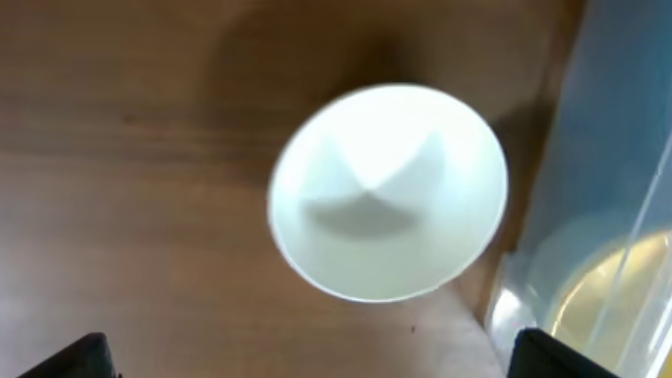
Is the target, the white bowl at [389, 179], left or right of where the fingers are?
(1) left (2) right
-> (2) right
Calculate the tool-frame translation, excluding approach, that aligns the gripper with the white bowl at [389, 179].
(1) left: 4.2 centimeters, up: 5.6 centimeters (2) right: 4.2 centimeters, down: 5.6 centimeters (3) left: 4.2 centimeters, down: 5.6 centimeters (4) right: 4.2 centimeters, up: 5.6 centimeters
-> (2) right: 4.2 centimeters, down: 5.6 centimeters
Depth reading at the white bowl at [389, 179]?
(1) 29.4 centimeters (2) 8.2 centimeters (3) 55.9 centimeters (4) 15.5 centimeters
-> (1) 29.4 centimeters
